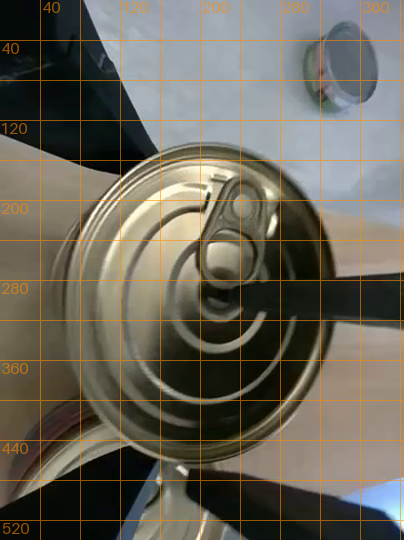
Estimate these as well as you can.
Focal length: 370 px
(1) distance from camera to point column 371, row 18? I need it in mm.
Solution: 491 millimetres
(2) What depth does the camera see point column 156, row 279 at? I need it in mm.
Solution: 105 millimetres
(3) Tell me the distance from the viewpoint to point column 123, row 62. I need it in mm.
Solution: 332 millimetres
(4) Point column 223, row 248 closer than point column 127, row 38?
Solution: yes
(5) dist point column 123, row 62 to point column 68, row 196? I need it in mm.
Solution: 221 millimetres
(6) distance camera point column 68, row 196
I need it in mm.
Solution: 170 millimetres
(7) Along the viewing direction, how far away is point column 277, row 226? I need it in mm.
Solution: 119 millimetres
